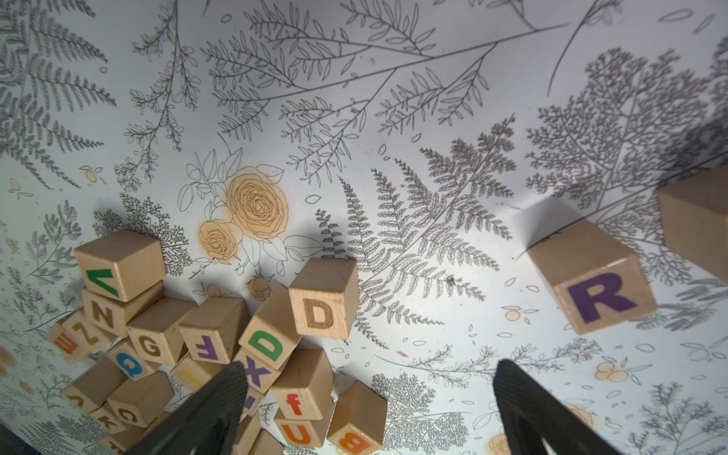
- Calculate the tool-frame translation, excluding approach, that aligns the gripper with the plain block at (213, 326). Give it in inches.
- 3.8 in to the left / 1.3 in down
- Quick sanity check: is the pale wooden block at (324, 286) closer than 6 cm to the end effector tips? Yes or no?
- yes
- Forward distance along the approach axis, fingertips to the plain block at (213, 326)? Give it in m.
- 0.052 m
